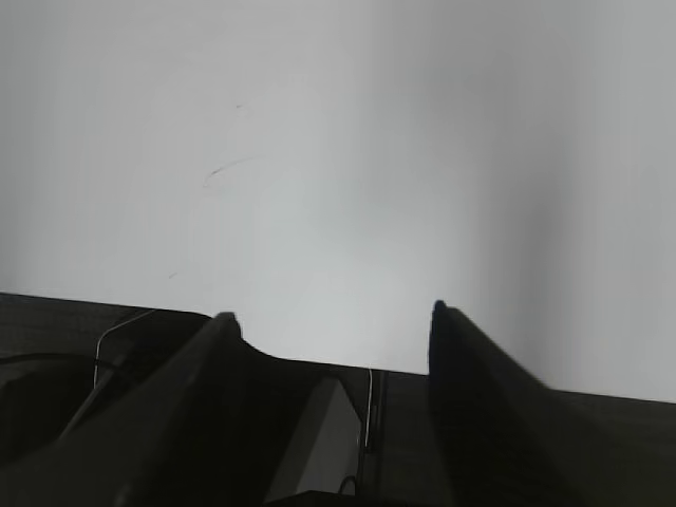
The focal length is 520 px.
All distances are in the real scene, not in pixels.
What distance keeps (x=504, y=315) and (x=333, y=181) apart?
143 millimetres

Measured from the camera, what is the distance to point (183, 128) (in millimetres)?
356

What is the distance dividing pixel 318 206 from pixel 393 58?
0.11 metres

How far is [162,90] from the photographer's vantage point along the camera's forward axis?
0.36m

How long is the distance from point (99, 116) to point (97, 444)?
1.105 feet

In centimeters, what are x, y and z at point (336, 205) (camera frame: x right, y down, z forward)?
(-0.3, -1.9, 34.8)

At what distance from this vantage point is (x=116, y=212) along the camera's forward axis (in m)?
0.36

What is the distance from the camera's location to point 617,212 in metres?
0.33

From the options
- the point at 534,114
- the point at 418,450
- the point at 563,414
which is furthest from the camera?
the point at 418,450

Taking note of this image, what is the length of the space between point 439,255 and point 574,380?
117 millimetres

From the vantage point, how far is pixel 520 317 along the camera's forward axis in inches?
13.32

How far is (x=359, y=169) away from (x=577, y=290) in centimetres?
16.1

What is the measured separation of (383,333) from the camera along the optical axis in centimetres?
34.7

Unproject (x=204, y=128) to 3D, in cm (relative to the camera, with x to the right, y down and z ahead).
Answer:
(-9.3, -7.2, 35.4)

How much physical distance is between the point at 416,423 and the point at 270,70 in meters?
0.88

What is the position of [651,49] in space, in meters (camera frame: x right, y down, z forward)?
(0.194, -0.116, 0.326)

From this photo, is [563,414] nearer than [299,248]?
Yes

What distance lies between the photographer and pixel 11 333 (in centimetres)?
111.8

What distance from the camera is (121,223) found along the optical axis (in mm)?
362

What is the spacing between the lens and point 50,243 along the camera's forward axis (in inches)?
14.46

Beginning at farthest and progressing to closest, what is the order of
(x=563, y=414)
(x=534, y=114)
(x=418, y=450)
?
1. (x=418, y=450)
2. (x=534, y=114)
3. (x=563, y=414)

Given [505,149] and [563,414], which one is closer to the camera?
[563,414]

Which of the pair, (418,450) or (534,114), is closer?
(534,114)
